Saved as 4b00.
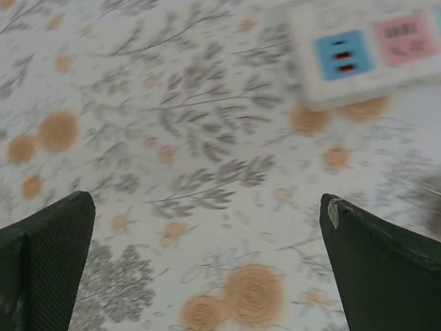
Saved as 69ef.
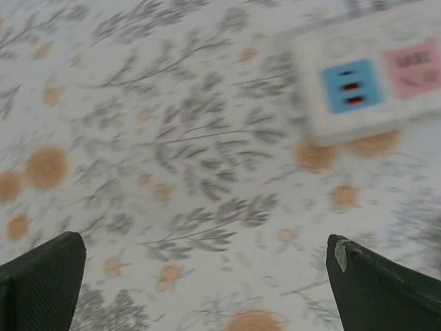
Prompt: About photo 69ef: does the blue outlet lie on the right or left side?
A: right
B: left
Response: A

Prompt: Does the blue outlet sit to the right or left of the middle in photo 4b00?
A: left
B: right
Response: B

